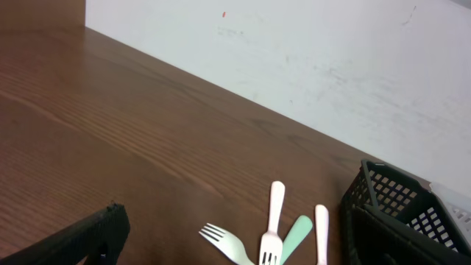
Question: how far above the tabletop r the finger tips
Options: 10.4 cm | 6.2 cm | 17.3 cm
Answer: 17.3 cm

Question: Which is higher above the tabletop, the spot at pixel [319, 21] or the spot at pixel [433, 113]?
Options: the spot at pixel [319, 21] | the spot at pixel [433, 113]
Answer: the spot at pixel [319, 21]

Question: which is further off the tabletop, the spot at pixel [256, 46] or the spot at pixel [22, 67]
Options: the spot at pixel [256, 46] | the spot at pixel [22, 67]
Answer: the spot at pixel [256, 46]

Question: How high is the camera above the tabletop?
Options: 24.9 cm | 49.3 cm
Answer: 24.9 cm

